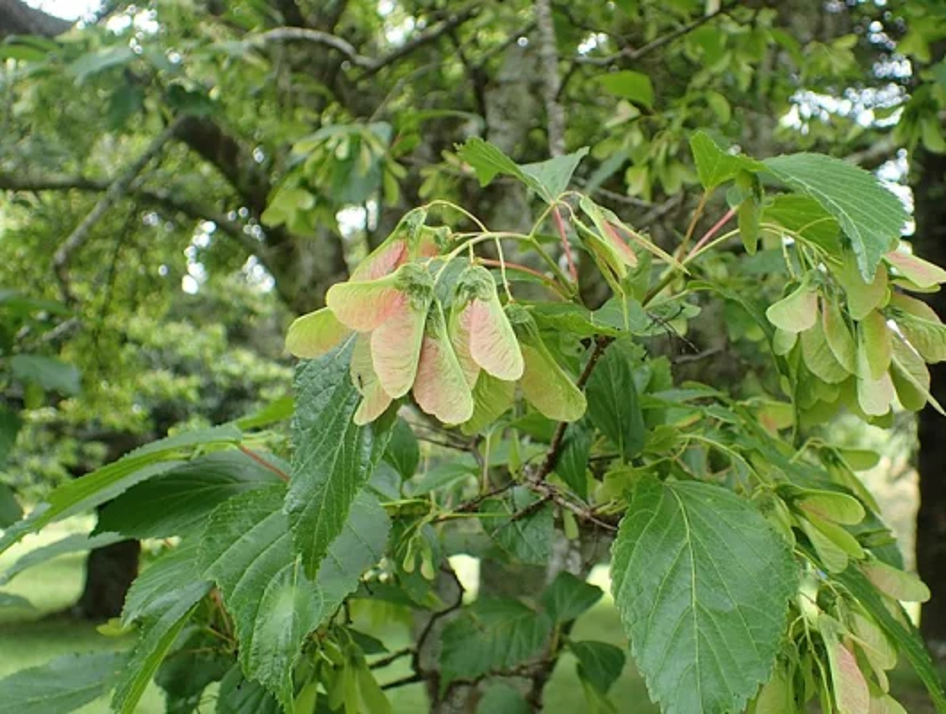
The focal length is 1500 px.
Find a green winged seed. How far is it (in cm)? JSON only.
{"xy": [839, 336], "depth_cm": 41.0}
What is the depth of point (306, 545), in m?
0.376
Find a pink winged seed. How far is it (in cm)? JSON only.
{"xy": [398, 347], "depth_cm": 36.6}
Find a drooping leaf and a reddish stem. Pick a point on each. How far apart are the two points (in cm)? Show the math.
Drooping leaf: pixel (329, 454), depth: about 37.7 cm
Reddish stem: pixel (564, 243), depth: about 44.1 cm
Offset in the image plane: about 8.5 cm
Depth offset = 44.1 - 37.7 = 6.4 cm
Distance = sqrt(offset in the image plane^2 + depth offset^2) = sqrt(8.5^2 + 6.4^2) = 10.6 cm
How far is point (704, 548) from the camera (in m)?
0.392
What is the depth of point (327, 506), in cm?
37.7
